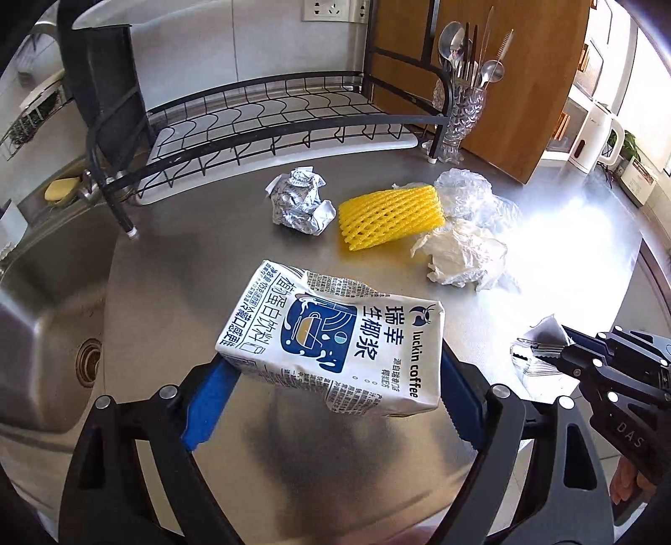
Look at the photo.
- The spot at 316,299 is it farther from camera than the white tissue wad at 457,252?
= Nope
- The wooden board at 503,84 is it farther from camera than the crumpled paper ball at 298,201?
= Yep
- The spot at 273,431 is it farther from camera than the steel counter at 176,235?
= Nope
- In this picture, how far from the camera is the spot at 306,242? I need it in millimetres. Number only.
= 232
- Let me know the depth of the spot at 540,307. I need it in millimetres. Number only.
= 205
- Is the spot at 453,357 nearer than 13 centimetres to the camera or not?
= Yep
